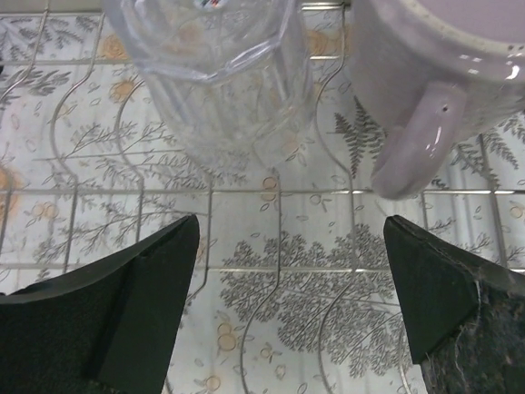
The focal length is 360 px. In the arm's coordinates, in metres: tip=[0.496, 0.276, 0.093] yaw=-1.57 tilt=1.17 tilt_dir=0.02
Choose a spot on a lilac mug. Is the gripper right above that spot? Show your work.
Lilac mug: at (465, 40)
Spot straight below the gripper: (299, 246)
Gap right in the picture ≈ 0.057 m
Gap up in the picture ≈ 0.051 m
Picture right, in the arm's axes = (cos(yaw), sin(yaw)) = (cos(-1.57), sin(-1.57)) = (0.001, -1.000)
Picture up, in the arm's axes = (-sin(yaw), cos(yaw)) = (1.000, 0.001)
Move = gap right × picture right + gap up × picture up = 0.057 × (0.001, -1.000) + 0.051 × (1.000, 0.001) = (0.051, -0.057) m
Target = tip + move = (0.496, 0.276) + (0.051, -0.057) = (0.547, 0.219) m
Distance to move = √(0.051² + (-0.057)²) = 0.076 m
Lined up (within 0.02 m)? 0.076 ≥ 0.02, so no
